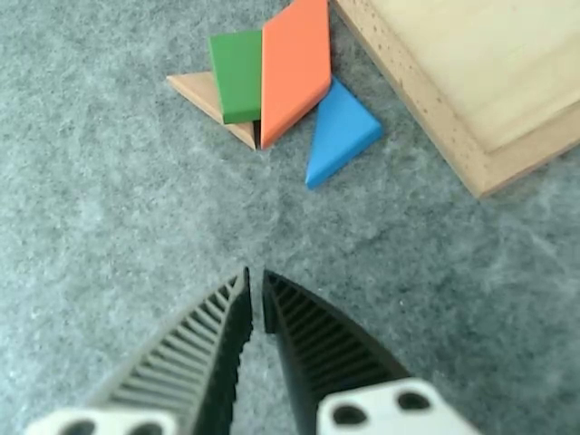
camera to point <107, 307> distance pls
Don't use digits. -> fifteen centimetres
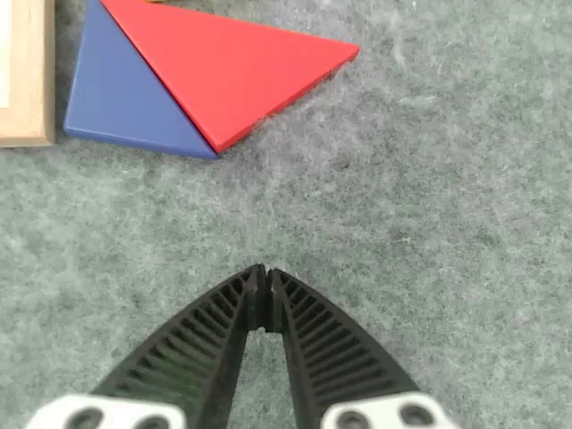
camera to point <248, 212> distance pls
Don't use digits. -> fifteen centimetres
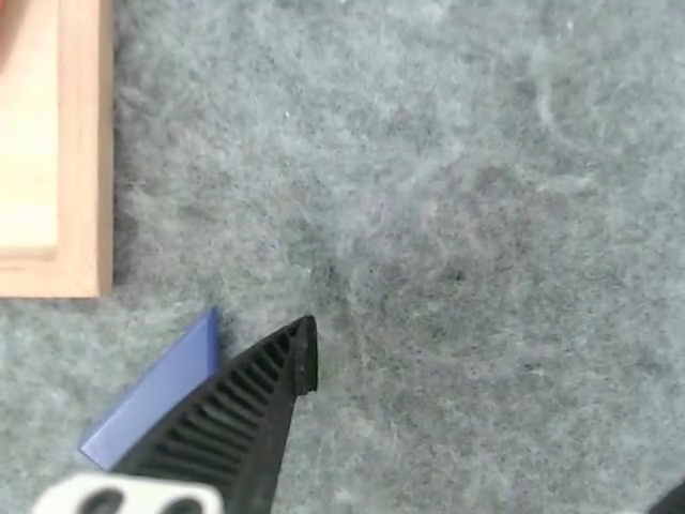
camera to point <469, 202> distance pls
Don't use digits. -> fourteen centimetres
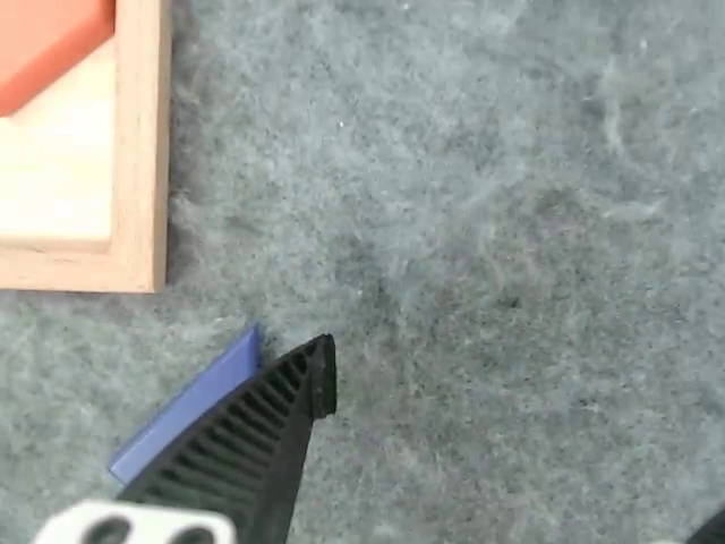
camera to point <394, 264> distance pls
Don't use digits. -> fourteen centimetres
